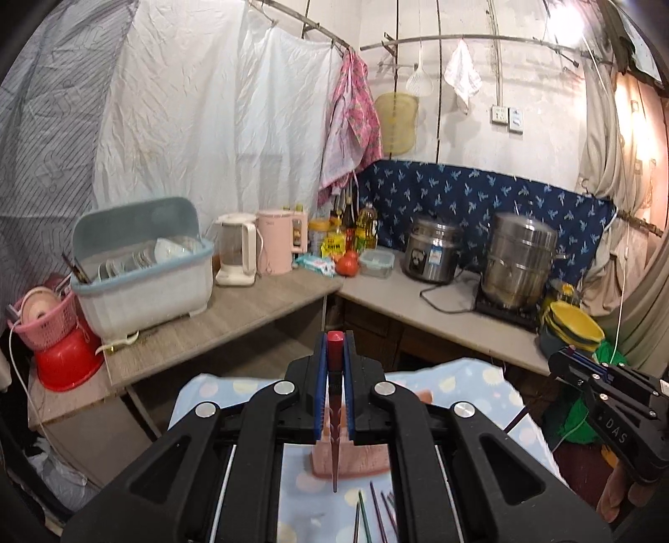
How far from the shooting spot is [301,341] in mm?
1131

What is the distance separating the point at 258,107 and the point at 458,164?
1023mm

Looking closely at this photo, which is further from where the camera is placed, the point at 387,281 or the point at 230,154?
the point at 387,281

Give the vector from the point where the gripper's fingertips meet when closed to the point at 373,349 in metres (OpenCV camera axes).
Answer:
(0.169, 0.308, 0.950)

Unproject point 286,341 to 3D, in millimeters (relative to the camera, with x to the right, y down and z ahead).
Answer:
(-222, 320, 1131)

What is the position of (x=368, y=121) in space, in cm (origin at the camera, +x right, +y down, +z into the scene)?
(18.8, -82.6, 123.8)

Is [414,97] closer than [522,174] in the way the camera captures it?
No

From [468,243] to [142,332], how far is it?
1398mm

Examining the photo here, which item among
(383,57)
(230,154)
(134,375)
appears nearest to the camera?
(134,375)

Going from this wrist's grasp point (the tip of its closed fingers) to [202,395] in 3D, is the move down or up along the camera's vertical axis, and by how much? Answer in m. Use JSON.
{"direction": "down", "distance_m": 0.227}

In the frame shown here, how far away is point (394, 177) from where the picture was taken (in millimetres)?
1325

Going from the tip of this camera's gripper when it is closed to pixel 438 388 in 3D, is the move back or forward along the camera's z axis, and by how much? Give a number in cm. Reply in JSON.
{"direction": "forward", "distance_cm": 38.5}

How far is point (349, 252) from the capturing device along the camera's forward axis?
3.741ft

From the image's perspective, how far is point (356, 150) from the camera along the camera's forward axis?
1.285m

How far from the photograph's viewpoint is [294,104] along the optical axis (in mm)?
999

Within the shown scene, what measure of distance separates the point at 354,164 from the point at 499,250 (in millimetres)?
904

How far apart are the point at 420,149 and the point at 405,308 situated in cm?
94.2

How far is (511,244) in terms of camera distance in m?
0.719

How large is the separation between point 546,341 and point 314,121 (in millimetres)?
1335

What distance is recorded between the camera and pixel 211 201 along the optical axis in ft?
2.740

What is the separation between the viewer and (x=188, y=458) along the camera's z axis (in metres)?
0.044

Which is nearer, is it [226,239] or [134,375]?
[134,375]

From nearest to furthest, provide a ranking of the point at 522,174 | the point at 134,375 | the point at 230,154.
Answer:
the point at 134,375 < the point at 230,154 < the point at 522,174

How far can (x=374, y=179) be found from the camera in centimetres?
141.3

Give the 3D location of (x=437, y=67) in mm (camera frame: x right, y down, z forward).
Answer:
(585, -1170, 1039)

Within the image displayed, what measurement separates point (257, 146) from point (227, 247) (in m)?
0.439

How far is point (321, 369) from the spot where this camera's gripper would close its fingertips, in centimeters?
3.7
